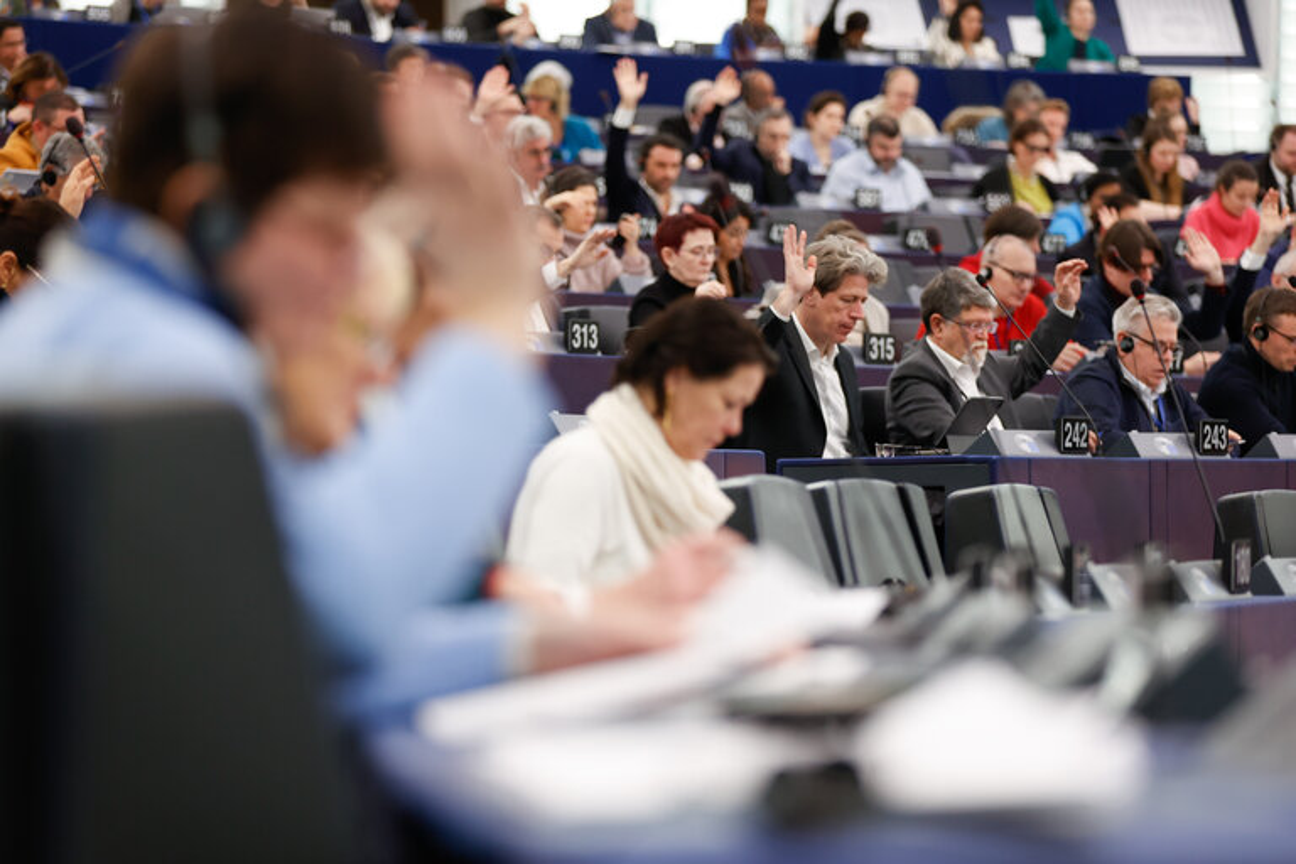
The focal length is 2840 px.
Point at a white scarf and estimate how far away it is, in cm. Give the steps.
Position in the image: (657, 471)
Endpoints: (601, 395), (699, 530)
Size in the image = √((699 - 601)² + (530 - 395)²) = 167 px
Real size ≈ 27.9 cm
Distance from the camera = focal length × real size / size in the image = 2840 × 27.9 / 167 = 474.5 cm
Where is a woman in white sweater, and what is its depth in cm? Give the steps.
Position in the image: (640, 454)
Endpoints: (545, 583), (741, 316)
Size in the image = √((741 - 545)² + (583 - 316)²) = 331 px
Real size ≈ 55.3 cm
Distance from the camera = focal length × real size / size in the image = 2840 × 55.3 / 331 = 474.5 cm
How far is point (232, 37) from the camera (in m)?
3.416
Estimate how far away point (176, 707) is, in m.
3.221
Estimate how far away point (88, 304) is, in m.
3.341
